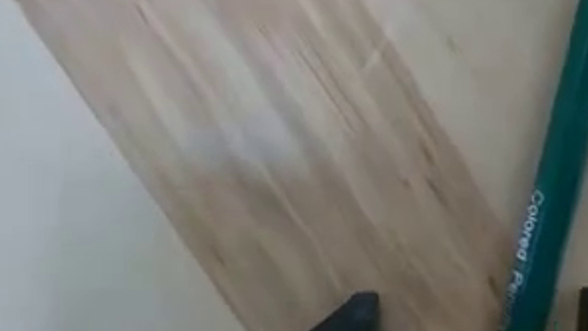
Can you tell how far the dark green pencil at (x=557, y=202) is from the camera? Spell it out.
eighty-six millimetres
Quick sanity check: the point at (x=315, y=40) more than 61 millimetres out from the camera? (yes/no)
yes
How far is the point at (x=270, y=58) from me, looking through this camera? Spell it out.
ninety-three millimetres
What's the depth to the point at (x=26, y=330)? Spell it out.
one hundred six millimetres
What's the depth to the point at (x=499, y=182)? Spell it out.
eighty-nine millimetres
